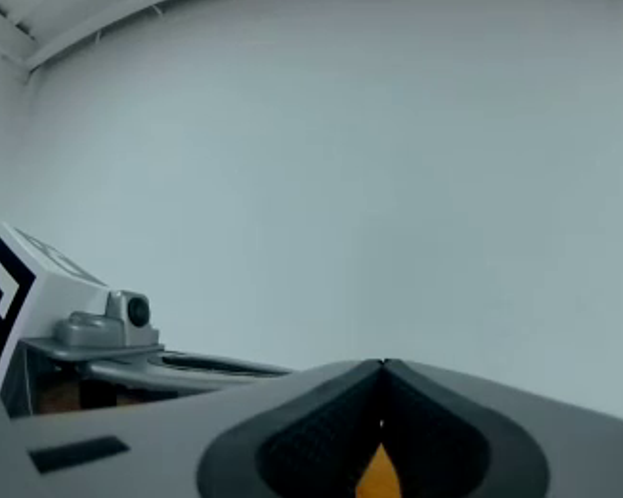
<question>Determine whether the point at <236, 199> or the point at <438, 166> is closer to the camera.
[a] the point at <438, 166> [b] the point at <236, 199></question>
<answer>a</answer>
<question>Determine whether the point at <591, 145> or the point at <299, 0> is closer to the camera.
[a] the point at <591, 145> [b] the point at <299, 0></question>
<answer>a</answer>
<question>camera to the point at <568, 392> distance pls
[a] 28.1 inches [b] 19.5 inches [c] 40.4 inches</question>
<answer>a</answer>
